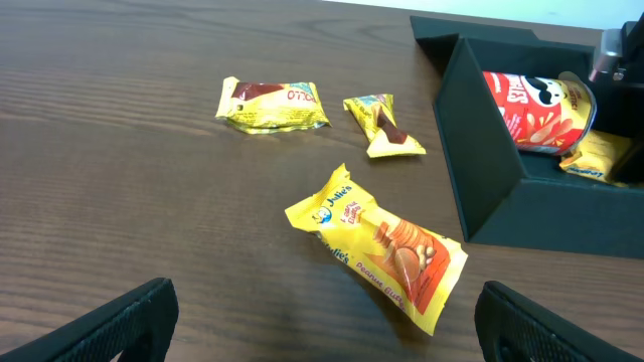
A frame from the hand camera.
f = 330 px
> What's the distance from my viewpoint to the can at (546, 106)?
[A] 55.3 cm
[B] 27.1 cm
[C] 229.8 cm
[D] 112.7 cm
[B] 27.1 cm
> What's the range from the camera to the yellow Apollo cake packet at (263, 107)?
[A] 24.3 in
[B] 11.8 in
[B] 11.8 in
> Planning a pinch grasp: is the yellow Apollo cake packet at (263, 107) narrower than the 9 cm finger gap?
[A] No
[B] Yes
[B] Yes
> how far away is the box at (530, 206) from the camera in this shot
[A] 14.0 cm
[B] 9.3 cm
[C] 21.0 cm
[C] 21.0 cm
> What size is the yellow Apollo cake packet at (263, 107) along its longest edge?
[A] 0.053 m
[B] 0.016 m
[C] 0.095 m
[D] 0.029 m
[C] 0.095 m
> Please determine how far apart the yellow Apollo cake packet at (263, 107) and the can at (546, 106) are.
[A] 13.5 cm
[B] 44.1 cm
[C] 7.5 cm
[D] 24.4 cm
[D] 24.4 cm
